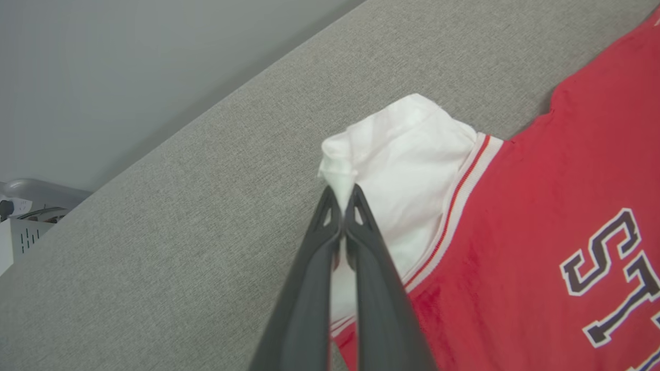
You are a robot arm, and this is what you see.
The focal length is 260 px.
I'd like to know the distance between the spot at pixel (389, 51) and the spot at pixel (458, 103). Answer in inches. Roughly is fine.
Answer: 3 inches
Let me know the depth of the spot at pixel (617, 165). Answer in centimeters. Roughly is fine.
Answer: 17 centimeters
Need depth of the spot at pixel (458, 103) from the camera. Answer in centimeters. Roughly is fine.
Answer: 20 centimeters
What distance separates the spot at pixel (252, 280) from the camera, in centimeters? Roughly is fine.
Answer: 18 centimeters
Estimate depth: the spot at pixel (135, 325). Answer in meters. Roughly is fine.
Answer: 0.19 meters
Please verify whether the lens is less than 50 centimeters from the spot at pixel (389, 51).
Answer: yes
